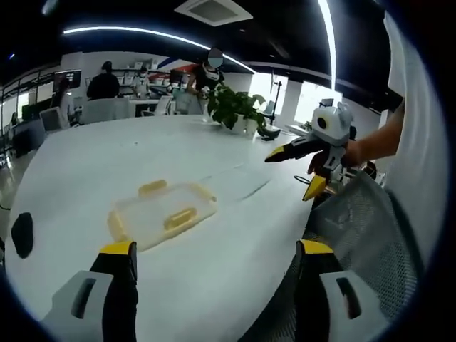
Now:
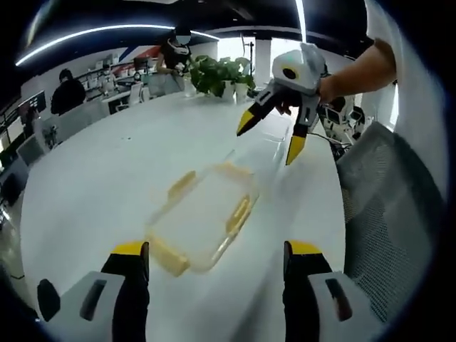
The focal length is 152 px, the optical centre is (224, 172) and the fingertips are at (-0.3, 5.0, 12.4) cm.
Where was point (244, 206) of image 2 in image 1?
[186, 216]
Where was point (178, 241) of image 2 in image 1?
[131, 225]
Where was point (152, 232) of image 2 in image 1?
[115, 212]
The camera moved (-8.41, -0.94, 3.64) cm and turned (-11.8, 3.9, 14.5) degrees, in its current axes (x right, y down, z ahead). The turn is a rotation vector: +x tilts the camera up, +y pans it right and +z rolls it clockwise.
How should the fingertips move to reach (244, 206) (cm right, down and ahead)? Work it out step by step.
In image 1: (186, 216)
Lens distortion: small
Without the rotation = (186, 216) rotated by (11.8, -3.9, -14.5) degrees = (185, 193)
Disparity in x = 185 - 244 = -59 px
Pixels from centre = 185 - 224 = -39 px
Depth = (focal length * move right - pixels from centre * move ahead) / disparity = (152 * (-8.41) - (-39) * 3.64) / (-59) = (-1278.32 - (-141.96)) / (-59) = -1136.36 / (-59) = 19.3 cm
Right of the camera ~ 2.7 cm
Down from the camera ~ 4.4 cm
From the fingertips = (right, down, depth) - fingertips = (2.7, 4.4, 19.3) - (-0.3, 5.0, 12.4) = (3.0, -0.6, 6.9) cm
Between the fingers? no
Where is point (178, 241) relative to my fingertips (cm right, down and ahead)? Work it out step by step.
In image 1: (131, 225)
Lens distortion: too large to triangulate
Estimated depth ~ 17.3 cm
Right of the camera ~ -5.8 cm
Down from the camera ~ 8.7 cm
From the fingertips = (right, down, depth) - fingertips = (-5.8, 8.7, 17.3) - (-0.3, 5.0, 12.4) = (-5.5, 3.7, 4.9) cm
Between the fingers? no
